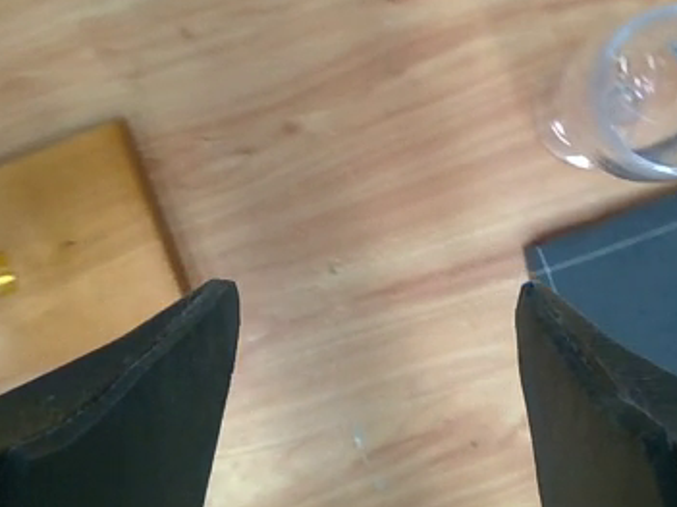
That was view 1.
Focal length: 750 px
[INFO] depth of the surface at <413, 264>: 45 cm
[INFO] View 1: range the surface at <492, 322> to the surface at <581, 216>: 8 cm
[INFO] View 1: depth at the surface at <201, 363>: 13 cm
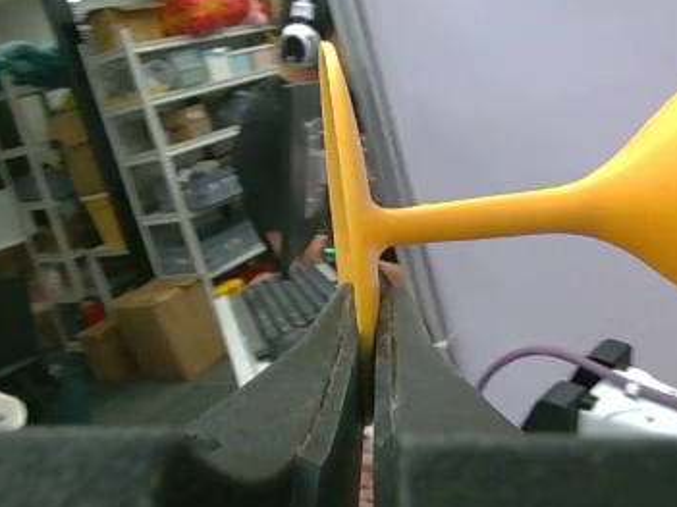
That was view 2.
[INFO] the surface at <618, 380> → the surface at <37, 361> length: 378 cm
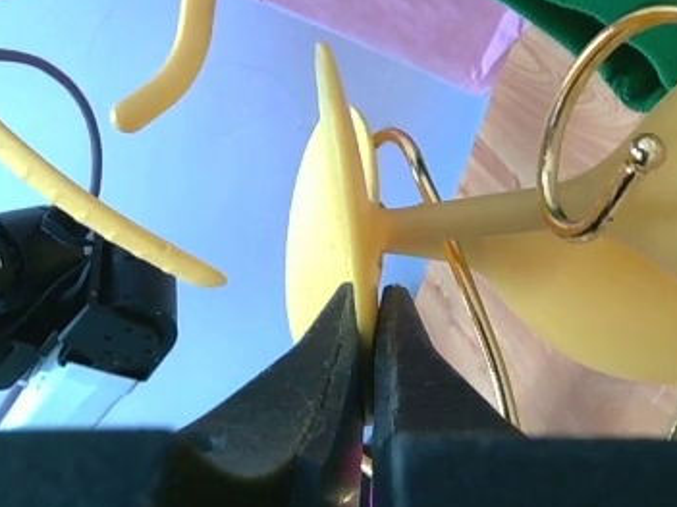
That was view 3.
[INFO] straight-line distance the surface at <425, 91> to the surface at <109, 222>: 77 cm
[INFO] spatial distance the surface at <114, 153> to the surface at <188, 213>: 11 cm
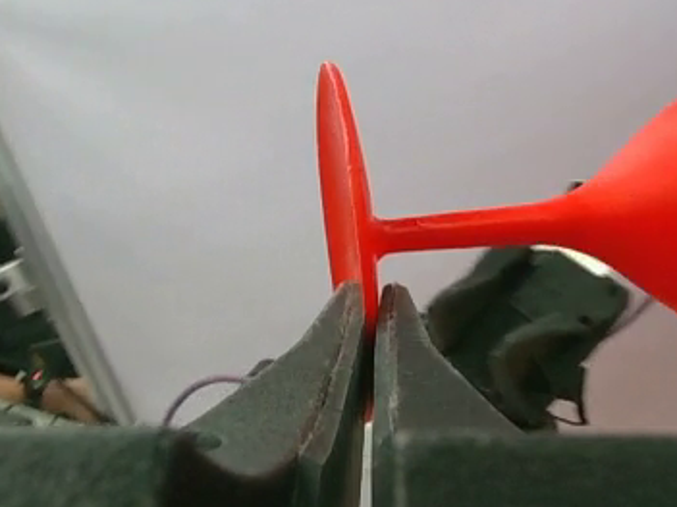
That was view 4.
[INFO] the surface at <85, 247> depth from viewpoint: 98 cm
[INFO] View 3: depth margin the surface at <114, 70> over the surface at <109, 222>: 64 cm
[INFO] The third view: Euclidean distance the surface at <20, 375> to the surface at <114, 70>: 40 cm
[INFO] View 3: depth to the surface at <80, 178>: 83 cm
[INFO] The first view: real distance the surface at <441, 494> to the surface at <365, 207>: 18 cm
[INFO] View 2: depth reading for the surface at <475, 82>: 82 cm
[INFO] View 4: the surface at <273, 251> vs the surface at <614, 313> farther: the surface at <273, 251>
